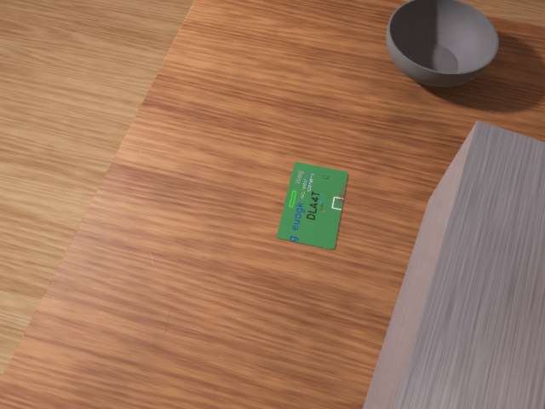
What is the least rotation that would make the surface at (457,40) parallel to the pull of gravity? 50°
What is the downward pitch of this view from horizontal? 61°
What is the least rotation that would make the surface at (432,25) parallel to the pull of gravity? 43°
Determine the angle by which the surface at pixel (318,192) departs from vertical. 90°
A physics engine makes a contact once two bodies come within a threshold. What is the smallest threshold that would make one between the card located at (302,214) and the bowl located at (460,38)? 12.7 cm
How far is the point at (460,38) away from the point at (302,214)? 28.7 cm
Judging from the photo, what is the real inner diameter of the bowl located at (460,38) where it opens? 11.2 cm
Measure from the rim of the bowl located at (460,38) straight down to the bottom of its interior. 4.1 cm
